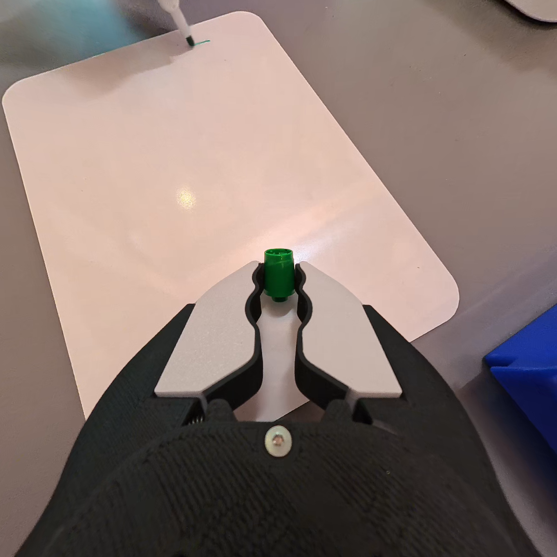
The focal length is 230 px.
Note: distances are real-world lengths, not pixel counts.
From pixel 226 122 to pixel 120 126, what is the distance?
0.273 ft

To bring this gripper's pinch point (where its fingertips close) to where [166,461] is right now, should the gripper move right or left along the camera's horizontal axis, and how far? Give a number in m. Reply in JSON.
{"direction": "left", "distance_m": 0.023}

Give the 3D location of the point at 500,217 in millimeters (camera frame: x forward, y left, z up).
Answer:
(164, -157, 43)

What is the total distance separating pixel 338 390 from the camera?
0.065 metres

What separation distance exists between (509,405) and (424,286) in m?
0.078

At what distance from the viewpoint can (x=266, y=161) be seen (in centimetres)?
17.6

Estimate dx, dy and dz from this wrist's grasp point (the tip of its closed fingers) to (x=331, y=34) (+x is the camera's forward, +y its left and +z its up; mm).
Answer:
(70, -48, 217)

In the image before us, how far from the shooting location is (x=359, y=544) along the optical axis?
1.48 inches

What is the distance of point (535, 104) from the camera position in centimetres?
19.3

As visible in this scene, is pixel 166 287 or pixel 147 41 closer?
pixel 166 287

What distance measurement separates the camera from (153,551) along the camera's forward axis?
0.121ft

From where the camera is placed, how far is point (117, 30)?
21.3 centimetres

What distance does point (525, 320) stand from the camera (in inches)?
5.71

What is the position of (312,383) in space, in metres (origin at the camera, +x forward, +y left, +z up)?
(0.071, -0.010, -0.032)

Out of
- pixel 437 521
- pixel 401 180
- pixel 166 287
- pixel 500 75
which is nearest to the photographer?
pixel 437 521

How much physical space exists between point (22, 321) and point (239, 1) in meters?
0.329

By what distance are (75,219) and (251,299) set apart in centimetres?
15.2

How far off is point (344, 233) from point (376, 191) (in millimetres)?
42

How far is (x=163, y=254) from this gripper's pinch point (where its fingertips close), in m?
0.078

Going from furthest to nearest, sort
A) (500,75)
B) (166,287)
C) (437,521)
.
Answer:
(500,75)
(166,287)
(437,521)

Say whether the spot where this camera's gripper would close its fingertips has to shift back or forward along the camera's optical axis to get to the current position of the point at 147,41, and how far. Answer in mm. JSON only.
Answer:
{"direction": "forward", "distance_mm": 64}

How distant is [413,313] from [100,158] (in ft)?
0.807

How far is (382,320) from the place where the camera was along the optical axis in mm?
87

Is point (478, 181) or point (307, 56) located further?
point (307, 56)

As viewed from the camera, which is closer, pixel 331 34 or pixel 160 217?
pixel 160 217

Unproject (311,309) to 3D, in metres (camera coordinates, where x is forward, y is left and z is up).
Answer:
(0.092, -0.013, -0.012)

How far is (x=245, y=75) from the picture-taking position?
0.199 metres
